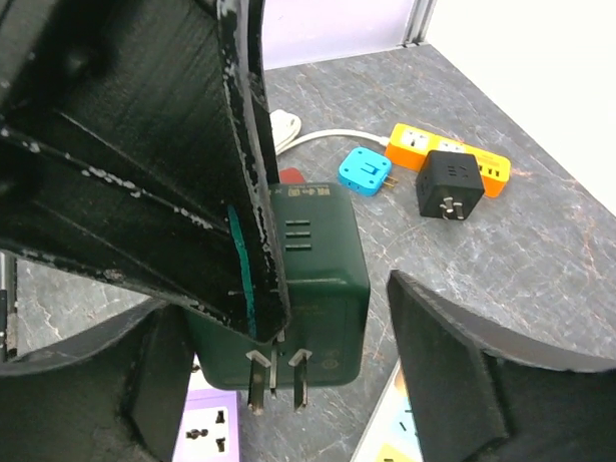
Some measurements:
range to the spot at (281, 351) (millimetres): 125
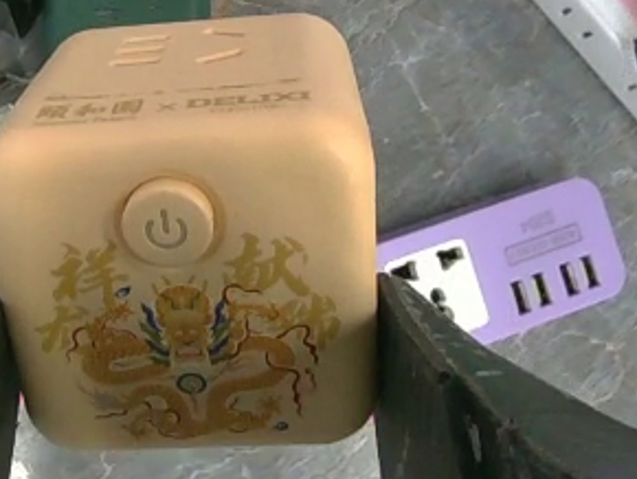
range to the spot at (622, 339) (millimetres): 386
